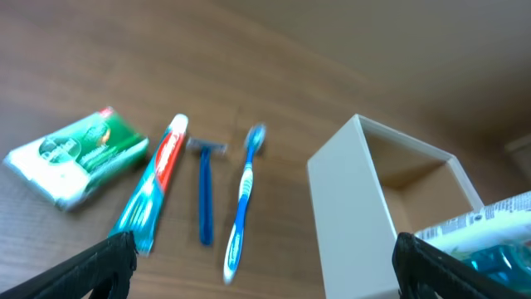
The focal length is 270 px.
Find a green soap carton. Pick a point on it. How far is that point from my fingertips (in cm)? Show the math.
Where the fingertips would meet: pixel (263, 245), depth ≈ 9.5 cm
Green soap carton: pixel (78, 157), depth ≈ 21.5 cm
Forward = object depth - fingertip depth = 21.5 - 9.5 = 12.0 cm
Right of the fingertips ≈ -15.1 cm
Down from the fingertips ≈ -2.8 cm
Distance = √(forward² + right² + down²) = √(12.0² + (-15.1)² + (-2.8)²) = 19.5 cm
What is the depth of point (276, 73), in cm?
48.9
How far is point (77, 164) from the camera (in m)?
0.213
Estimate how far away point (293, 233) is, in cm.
30.5
